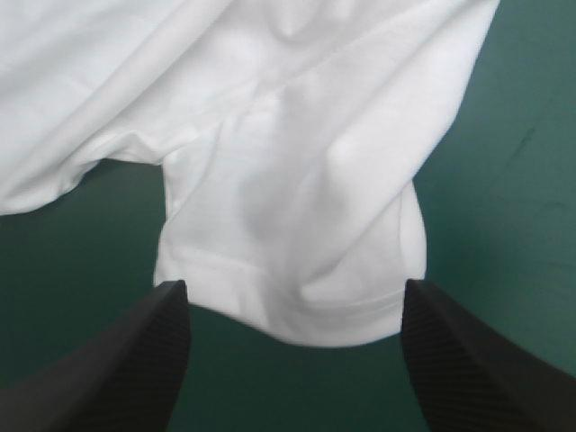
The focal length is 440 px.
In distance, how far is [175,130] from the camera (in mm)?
195

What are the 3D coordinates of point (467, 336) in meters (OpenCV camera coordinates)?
(0.035, 0.028, 0.088)

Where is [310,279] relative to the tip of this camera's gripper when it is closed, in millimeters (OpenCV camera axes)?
(9, 3, 63)

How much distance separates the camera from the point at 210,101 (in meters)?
0.191

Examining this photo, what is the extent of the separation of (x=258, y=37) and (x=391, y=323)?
127mm

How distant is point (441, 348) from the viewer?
0.310 ft

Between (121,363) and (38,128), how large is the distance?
0.176 metres

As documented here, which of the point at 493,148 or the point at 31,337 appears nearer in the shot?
the point at 493,148

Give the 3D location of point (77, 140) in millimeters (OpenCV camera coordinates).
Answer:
(-97, -25, 209)

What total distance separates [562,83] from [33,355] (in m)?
0.269

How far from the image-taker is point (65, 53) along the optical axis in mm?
205

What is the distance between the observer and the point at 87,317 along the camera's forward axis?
0.220 m

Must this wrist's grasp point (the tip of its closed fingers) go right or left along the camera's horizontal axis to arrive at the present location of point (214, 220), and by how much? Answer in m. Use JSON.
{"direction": "left", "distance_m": 0.033}

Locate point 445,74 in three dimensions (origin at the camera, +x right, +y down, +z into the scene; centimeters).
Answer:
(5.7, -4.3, 16.1)

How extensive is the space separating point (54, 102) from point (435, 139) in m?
0.172

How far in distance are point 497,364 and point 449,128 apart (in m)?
0.110

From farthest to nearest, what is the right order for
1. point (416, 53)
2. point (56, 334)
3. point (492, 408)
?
1. point (56, 334)
2. point (416, 53)
3. point (492, 408)

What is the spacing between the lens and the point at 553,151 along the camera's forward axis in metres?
0.163

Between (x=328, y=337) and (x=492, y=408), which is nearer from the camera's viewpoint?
(x=492, y=408)

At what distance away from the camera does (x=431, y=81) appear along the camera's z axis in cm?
16.2

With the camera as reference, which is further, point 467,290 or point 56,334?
point 56,334

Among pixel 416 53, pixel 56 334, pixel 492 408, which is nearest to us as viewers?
pixel 492 408

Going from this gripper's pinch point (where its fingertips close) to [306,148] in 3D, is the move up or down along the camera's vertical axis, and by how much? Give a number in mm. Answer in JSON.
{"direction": "up", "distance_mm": 52}

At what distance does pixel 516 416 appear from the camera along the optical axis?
0.065 m

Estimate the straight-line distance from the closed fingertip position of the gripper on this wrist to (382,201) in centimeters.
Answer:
6.7

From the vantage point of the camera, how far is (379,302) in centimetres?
17.8

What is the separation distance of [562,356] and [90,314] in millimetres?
206
